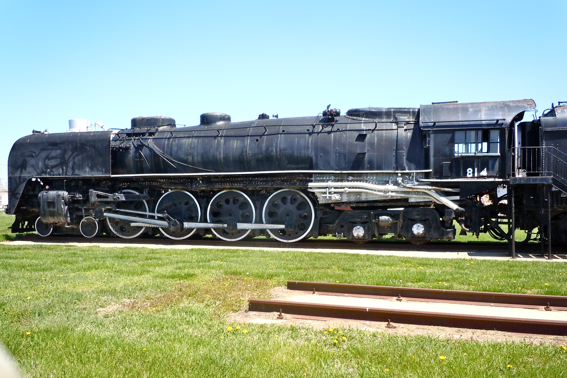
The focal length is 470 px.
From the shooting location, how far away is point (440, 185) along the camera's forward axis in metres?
13.4

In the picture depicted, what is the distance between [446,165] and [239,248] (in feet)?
20.7

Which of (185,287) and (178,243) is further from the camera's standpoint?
(178,243)

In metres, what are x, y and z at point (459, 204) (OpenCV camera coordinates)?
(5.00, 0.44, 13.45)

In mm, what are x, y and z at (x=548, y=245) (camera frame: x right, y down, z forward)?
(6554, 1389, 11695)

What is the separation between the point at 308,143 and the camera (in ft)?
47.5

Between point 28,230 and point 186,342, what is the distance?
15.1 metres

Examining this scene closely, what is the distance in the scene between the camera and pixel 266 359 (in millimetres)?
4723

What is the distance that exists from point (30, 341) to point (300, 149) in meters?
10.3

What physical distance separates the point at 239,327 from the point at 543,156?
402 inches

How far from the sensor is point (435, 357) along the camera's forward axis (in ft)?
15.5

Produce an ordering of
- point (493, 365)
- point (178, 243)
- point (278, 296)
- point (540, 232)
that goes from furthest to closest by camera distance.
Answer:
point (178, 243) > point (540, 232) > point (278, 296) > point (493, 365)

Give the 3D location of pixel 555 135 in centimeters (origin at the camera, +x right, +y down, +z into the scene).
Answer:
(720, -141, 1253)

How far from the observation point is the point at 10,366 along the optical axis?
6.23 ft

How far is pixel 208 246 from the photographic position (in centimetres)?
1438

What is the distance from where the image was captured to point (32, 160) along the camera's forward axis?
56.4ft

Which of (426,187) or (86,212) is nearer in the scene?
(426,187)

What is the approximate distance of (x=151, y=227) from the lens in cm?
1653

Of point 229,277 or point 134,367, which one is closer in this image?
point 134,367

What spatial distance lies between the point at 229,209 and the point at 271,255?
3.94m

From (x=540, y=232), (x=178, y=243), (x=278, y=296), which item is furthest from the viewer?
(x=178, y=243)

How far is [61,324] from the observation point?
5992 millimetres

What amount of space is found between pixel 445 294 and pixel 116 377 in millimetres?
4970
